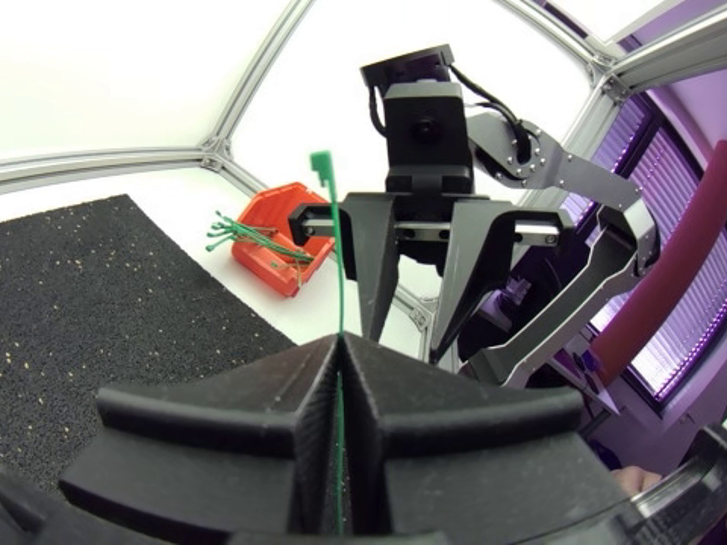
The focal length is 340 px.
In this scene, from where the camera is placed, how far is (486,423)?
0.039m

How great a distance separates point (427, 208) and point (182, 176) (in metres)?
0.687

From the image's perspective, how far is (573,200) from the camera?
2.282 meters

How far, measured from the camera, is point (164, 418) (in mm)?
36

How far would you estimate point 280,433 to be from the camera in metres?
0.038

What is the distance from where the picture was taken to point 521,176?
0.252 meters

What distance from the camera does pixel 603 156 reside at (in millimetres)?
2109

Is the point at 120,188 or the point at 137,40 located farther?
the point at 120,188

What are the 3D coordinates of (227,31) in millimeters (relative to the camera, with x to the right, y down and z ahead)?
(-280, -508, 552)

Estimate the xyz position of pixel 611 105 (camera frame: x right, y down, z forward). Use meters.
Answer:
(0.571, -0.359, 0.558)

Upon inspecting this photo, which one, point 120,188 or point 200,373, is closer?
point 200,373

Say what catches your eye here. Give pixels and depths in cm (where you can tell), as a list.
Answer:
- red box [268, 273]: 52.3 cm
- strap [340, 288]

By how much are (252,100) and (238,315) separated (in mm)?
602

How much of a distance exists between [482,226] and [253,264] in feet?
1.483

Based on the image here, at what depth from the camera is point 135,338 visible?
0.998 feet

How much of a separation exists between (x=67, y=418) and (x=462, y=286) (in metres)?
0.313

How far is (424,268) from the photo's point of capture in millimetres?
812

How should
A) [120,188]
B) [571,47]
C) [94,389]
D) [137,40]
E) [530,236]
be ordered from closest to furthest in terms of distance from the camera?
[530,236], [94,389], [137,40], [120,188], [571,47]
